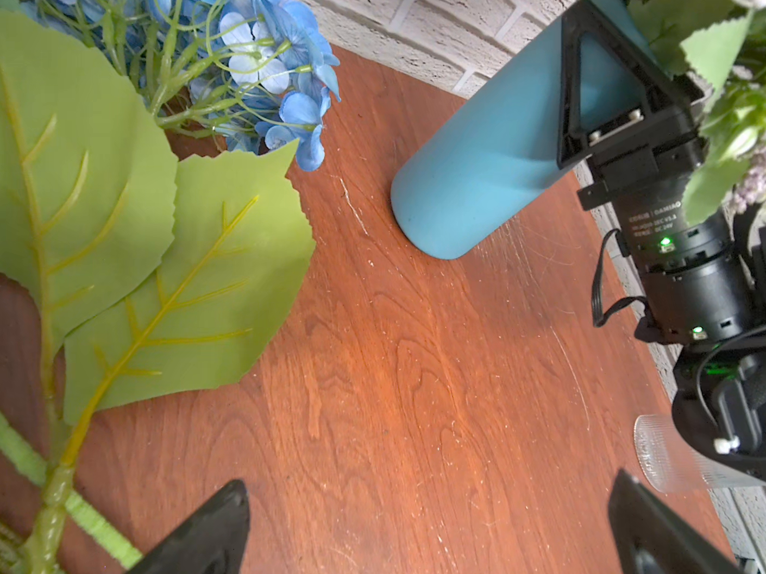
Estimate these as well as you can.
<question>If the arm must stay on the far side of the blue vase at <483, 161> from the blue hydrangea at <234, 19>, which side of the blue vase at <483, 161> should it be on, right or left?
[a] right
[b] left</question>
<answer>[a] right</answer>
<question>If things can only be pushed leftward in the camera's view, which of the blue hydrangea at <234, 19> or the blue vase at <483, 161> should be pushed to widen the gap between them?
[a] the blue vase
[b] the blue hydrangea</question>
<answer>[b] the blue hydrangea</answer>
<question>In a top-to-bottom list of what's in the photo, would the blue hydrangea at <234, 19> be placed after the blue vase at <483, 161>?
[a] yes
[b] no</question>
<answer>[b] no</answer>
